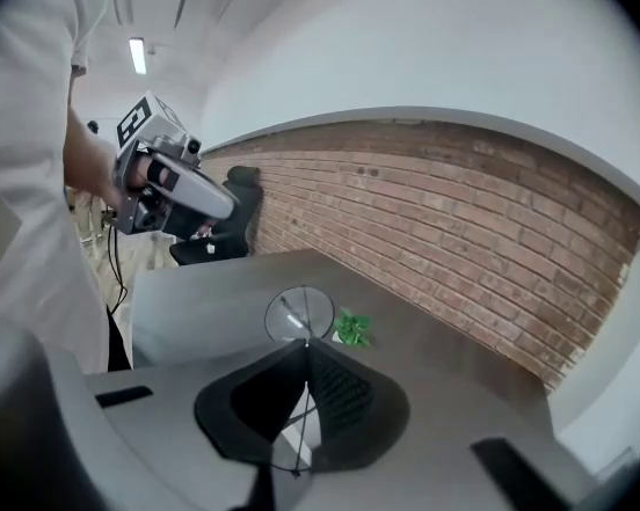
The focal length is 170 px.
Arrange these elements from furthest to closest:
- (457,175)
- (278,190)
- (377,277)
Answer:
(278,190), (377,277), (457,175)

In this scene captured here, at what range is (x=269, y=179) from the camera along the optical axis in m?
1.25

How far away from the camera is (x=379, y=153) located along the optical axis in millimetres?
657

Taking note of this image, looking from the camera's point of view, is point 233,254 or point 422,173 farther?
point 233,254

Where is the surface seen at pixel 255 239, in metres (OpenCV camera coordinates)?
(-0.576, -0.146, 1.497)

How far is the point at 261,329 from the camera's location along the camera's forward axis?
0.37 m

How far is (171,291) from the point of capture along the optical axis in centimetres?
38.3

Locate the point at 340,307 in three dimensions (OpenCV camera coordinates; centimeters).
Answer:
(6.3, 15.9, 52.2)

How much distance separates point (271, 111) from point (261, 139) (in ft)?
1.34

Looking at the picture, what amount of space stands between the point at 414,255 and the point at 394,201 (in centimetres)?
22.4

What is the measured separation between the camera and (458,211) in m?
0.50

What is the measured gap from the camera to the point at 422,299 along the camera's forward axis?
0.61 meters

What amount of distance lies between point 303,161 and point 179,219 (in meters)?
0.95

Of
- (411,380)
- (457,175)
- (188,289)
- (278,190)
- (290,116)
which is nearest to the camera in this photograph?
(411,380)

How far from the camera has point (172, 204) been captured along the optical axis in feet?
0.58

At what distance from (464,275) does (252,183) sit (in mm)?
1480

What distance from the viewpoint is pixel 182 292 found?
0.40m

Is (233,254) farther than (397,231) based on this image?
Yes

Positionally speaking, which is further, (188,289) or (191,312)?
(188,289)

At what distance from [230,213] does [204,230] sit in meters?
0.08

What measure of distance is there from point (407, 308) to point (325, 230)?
21.50 inches

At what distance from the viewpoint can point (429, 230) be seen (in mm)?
574

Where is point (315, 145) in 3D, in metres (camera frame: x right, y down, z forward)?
(-0.016, -0.623, 0.890)
